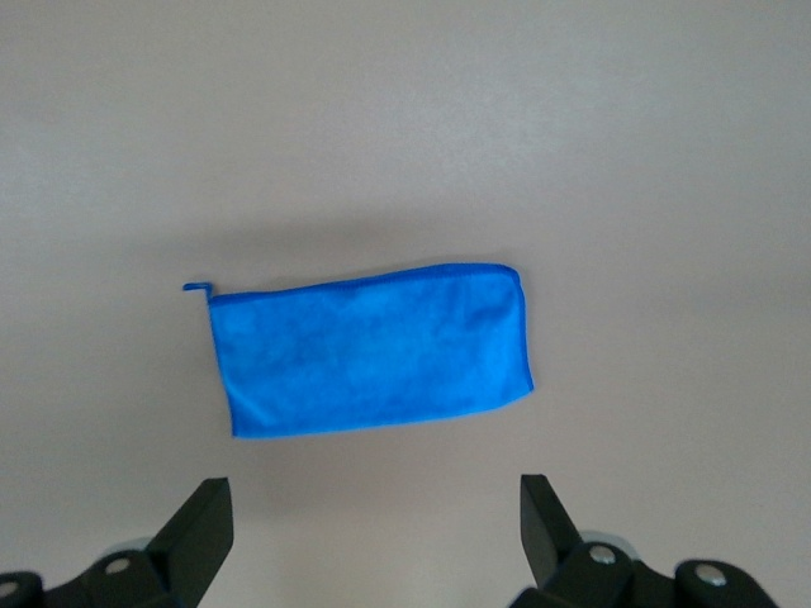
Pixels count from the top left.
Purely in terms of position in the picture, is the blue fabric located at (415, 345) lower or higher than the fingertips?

higher

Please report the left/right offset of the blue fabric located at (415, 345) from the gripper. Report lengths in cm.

right 2.0

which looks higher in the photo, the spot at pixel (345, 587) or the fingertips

the fingertips

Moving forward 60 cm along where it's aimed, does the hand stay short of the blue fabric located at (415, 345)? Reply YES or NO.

NO

